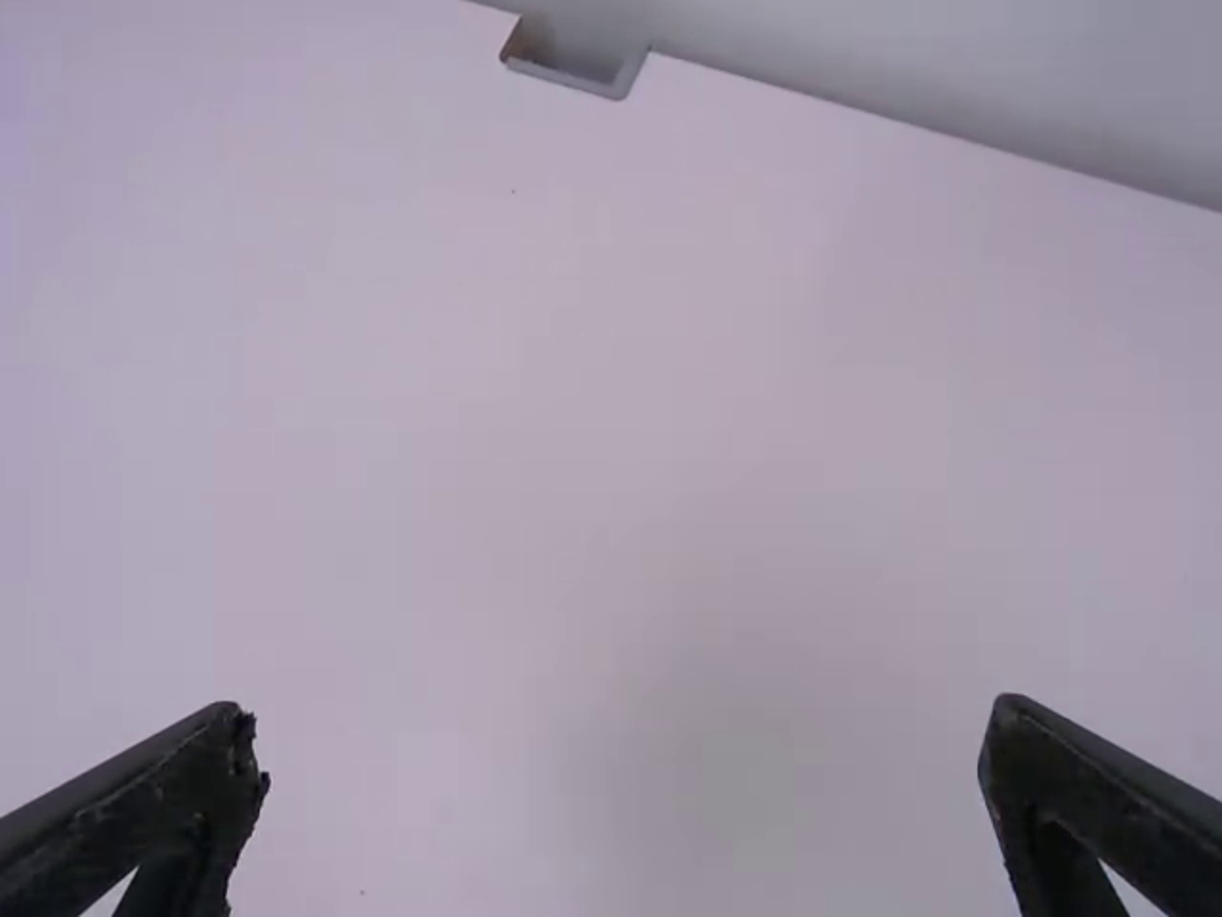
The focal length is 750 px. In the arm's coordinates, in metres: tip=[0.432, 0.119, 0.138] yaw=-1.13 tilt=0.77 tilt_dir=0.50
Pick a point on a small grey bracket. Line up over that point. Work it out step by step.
Small grey bracket: pixel (537, 52)
Going straight down, the gripper lands at: (651, 724)
Offset right in the image: about -0.048 m
Offset up in the image: about 0.300 m
Image right, in the arm's axes = (cos(yaw), sin(yaw)) = (cos(-1.13), sin(-1.13)) = (0.427, -0.904)
Image up, in the arm's axes = (-sin(yaw), cos(yaw)) = (0.904, 0.427)
Move = offset right * image right + offset up * image up = -0.048 * (0.427, -0.904) + 0.300 * (0.904, 0.427) = (0.251, 0.171) m
Target = tip + move = (0.432, 0.119) + (0.251, 0.171) = (0.683, 0.290) m
Distance to move = sqrt(0.251^2 + 0.171^2) = 0.304 m
Lined up before the move (within 0.02 m)? 0.304 >= 0.02, so no
